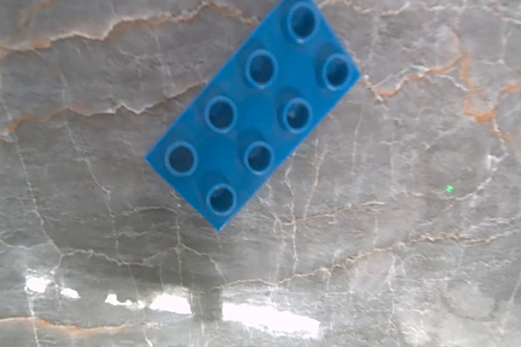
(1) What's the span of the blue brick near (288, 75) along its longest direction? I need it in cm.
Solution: roughly 6.2 cm
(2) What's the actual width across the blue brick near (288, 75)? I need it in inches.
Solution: roughly 1.2 in
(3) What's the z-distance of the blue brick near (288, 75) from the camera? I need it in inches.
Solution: roughly 3.7 in
